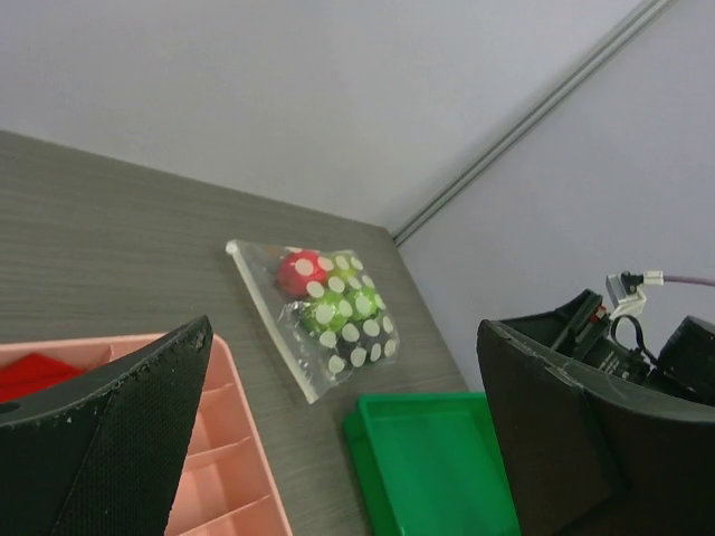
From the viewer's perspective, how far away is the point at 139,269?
1.875ft

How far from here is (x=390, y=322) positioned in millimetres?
755

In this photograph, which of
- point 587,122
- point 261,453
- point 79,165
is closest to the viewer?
point 261,453

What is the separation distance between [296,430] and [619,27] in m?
0.933

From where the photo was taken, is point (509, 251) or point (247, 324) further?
point (509, 251)

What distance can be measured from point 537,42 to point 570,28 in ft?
0.215

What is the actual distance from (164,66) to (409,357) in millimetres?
631

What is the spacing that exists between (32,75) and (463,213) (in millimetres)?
827

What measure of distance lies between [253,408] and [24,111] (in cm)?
48.1

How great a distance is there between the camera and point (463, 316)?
39.70 inches

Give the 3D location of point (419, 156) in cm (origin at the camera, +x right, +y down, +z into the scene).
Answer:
(13.1, -24.3, 94.1)

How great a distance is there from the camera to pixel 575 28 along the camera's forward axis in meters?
0.804

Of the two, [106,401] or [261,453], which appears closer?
[106,401]

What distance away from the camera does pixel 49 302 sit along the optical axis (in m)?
0.472

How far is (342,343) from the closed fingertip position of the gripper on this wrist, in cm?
53.6

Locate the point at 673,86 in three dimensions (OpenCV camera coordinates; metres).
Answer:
(0.563, -0.329, 0.776)

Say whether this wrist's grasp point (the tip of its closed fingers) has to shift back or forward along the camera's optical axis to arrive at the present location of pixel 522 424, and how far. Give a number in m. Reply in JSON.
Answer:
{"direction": "back", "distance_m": 0.037}

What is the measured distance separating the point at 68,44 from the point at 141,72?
0.082m

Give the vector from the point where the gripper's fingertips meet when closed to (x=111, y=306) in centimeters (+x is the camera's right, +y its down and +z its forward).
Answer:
(-29.0, 2.5, 36.6)

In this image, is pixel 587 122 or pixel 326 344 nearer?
pixel 326 344

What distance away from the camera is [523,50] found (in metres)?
0.802

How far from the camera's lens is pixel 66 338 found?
46.1 centimetres

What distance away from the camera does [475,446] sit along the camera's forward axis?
815mm

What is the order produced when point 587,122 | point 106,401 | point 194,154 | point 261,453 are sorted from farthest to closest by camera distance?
point 587,122 → point 194,154 → point 261,453 → point 106,401

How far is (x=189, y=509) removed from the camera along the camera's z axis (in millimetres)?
432

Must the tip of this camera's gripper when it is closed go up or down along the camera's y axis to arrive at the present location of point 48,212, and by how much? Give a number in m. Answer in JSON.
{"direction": "up", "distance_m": 0.089}

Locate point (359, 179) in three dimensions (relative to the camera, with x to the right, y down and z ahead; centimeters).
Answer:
(0.1, -19.2, 92.3)
